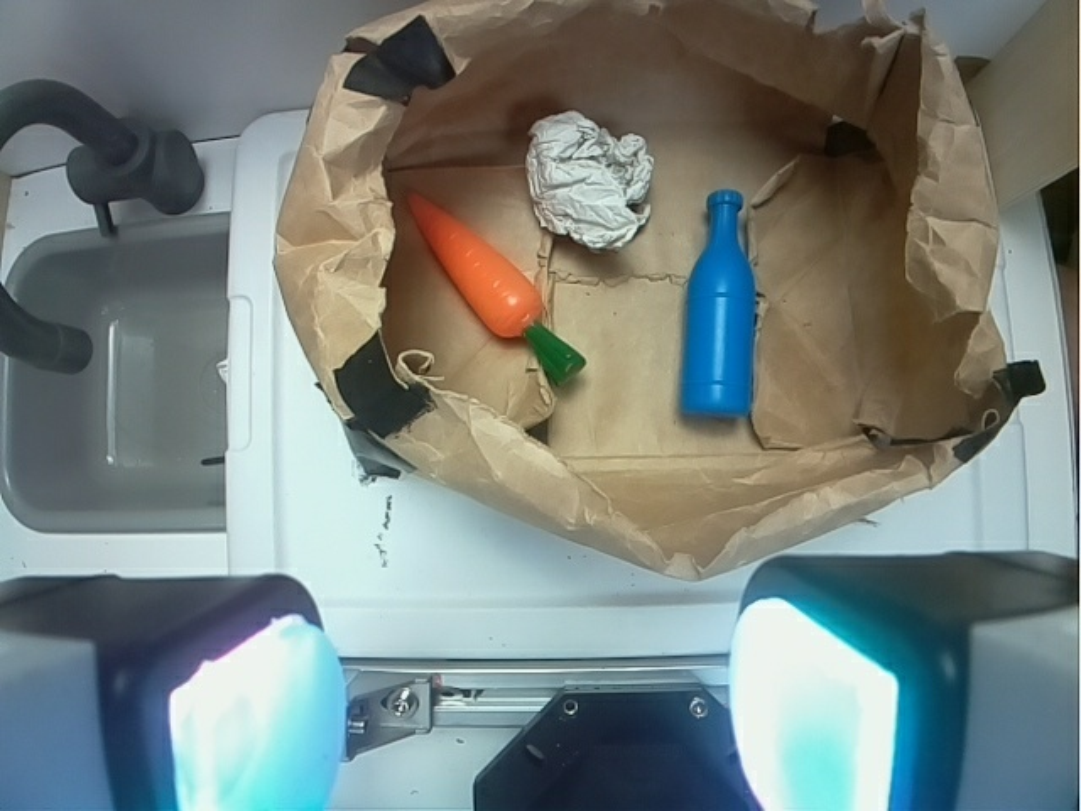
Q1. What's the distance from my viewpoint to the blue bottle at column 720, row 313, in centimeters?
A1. 25.5 centimeters

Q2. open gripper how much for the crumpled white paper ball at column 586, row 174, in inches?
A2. 2.3 inches

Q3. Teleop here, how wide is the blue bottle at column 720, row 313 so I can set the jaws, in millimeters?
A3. 31 millimeters

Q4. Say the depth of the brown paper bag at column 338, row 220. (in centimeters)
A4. 18.8 centimeters

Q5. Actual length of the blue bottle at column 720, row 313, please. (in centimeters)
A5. 10.9 centimeters

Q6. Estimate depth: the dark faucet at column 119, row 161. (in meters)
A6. 0.278 meters

